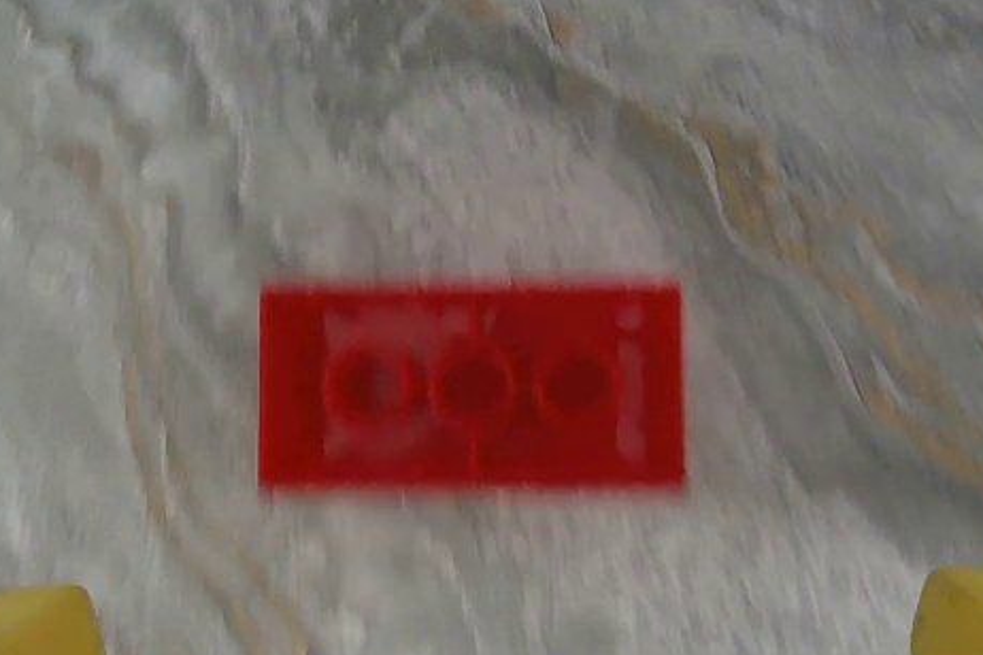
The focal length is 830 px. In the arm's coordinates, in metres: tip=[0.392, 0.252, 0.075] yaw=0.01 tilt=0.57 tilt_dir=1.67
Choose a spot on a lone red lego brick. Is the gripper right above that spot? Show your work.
Lone red lego brick: pixel (471, 390)
Spot straight below the gripper: (522, 545)
Offset right in the image ≈ -0.007 m
Offset up in the image ≈ 0.026 m
Image right, in the arm's axes = (cos(yaw), sin(yaw)) = (cos(0.01), sin(0.01)) = (1.000, 0.010)
Image up, in the arm's axes = (-sin(yaw), cos(yaw)) = (-0.010, 1.000)
Move = offset right · image right + offset up · image up = -0.007 · (1.000, 0.010) + 0.026 · (-0.010, 1.000) = (-0.007, 0.026) m
Goal = tip + move = (0.392, 0.252) + (-0.007, 0.026) = (0.385, 0.278) m
Distance to move = √((-0.007)² + 0.026²) = 0.027 m
Lined up (within 0.02 m)? 0.027 ≥ 0.02, so no
